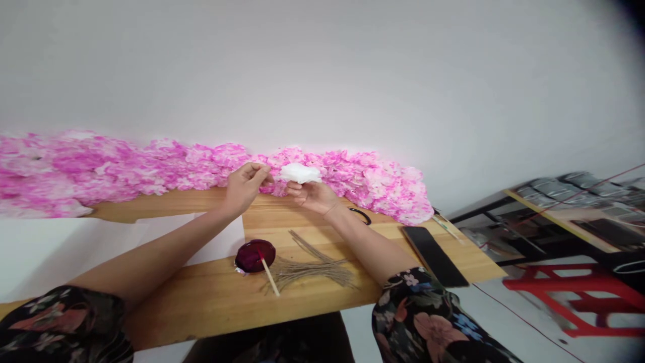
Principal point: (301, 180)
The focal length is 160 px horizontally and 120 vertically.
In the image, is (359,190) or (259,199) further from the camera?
(359,190)

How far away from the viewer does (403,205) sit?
0.437 m

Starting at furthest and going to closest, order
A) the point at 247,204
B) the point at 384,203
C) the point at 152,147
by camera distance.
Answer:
the point at 384,203
the point at 152,147
the point at 247,204

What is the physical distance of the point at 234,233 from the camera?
1.066 ft

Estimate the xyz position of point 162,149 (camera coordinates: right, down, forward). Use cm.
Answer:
(-28.5, -8.4, 32.4)

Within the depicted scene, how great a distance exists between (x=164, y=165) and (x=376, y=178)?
1.646 feet

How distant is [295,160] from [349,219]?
8.64 inches

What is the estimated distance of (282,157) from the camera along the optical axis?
399 millimetres

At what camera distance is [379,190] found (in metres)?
0.452

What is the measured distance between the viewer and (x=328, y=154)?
1.326 ft

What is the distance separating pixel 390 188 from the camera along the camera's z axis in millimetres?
440

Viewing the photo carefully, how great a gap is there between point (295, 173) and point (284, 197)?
0.614 feet

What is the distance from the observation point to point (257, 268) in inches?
10.72

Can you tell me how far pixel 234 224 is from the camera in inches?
13.63

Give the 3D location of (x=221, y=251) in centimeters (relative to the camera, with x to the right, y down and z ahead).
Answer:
(-14.8, 17.4, 29.5)

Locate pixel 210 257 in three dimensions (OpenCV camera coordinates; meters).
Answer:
(-0.162, 0.181, 0.283)

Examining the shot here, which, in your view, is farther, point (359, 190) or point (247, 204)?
point (359, 190)

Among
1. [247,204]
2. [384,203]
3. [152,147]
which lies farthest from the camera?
[384,203]

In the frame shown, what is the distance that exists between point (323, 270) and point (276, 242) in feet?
0.362

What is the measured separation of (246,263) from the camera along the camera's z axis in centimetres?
26.1

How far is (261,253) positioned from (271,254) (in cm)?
1.9

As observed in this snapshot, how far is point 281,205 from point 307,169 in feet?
0.624

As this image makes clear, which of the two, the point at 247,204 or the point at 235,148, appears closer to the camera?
the point at 247,204
